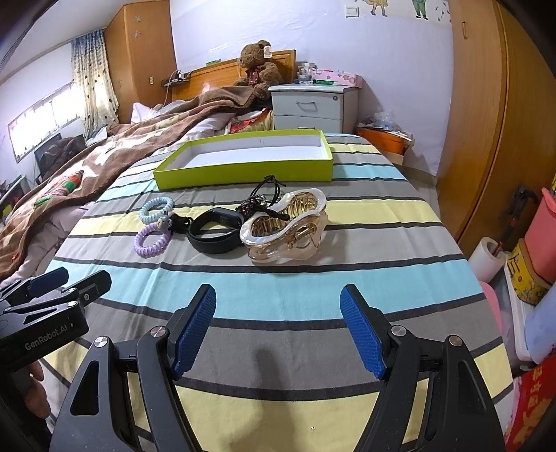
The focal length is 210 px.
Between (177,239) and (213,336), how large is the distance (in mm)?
123

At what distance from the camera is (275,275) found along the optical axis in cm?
17.6

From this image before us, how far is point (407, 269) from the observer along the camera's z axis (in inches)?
6.49

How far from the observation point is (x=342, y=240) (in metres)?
0.199

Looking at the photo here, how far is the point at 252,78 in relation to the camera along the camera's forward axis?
1.050 meters

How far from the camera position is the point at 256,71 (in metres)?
1.027

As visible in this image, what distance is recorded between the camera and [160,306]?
15.6 cm

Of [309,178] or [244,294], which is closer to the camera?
[244,294]

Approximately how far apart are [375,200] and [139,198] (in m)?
0.354

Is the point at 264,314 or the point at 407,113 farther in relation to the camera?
the point at 407,113

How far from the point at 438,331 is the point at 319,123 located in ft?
3.434

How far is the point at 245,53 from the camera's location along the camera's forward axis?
963 millimetres

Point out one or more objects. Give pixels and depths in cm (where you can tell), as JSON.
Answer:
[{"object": "wooden wardrobe", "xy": [487, 122]}, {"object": "black wristband", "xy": [212, 245], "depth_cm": 19.2}, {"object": "empty lime-green box", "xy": [243, 174], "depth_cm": 28.3}, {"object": "blue coil hair tie", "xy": [153, 202]}, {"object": "paper roll", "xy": [487, 257]}, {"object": "pink bin", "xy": [542, 236]}]

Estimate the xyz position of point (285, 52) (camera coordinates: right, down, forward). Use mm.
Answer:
(63, -1221, 1060)

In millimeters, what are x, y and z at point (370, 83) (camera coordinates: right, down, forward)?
(595, -951, 1009)

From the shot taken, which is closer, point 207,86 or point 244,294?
point 244,294

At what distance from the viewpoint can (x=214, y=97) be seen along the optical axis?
102.9 cm

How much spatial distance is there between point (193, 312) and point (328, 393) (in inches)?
3.77
